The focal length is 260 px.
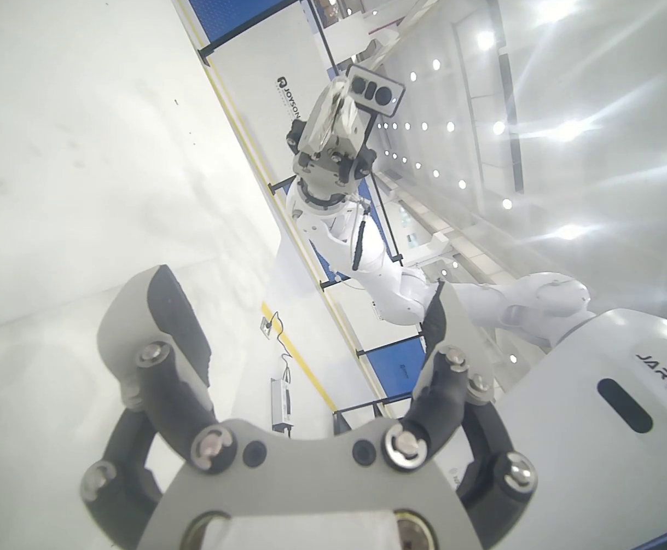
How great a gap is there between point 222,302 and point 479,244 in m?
6.578

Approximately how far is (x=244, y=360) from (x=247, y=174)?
429 millimetres

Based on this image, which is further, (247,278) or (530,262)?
(530,262)

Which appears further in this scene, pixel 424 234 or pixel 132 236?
pixel 424 234

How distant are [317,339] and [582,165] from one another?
4.142 m

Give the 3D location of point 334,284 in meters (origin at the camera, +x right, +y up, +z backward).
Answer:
(0.007, -0.137, -3.678)

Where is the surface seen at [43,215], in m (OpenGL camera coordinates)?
(-0.186, 0.038, -0.146)

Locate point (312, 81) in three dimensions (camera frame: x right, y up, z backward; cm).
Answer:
(-19.8, 186.3, -245.1)

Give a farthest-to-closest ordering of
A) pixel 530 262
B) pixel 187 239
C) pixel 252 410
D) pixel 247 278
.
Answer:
pixel 530 262 → pixel 252 410 → pixel 247 278 → pixel 187 239

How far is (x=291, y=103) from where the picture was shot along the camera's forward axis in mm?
2523

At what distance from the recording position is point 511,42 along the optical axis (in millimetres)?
3418

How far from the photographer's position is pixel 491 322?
560 mm

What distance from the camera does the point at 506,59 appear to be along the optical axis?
142.33 inches

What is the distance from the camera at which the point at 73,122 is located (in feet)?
0.605

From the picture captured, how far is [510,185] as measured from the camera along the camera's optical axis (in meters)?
4.660

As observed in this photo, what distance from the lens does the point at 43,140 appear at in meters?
0.156

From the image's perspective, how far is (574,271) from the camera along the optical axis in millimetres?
4232

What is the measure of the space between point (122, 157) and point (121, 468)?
274 mm

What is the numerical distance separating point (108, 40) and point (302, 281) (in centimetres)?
277.3

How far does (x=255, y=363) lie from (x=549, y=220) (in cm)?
502.2

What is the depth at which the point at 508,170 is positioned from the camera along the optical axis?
178.60 inches

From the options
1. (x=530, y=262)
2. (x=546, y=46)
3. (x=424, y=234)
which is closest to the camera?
(x=546, y=46)

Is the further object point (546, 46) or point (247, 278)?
point (546, 46)
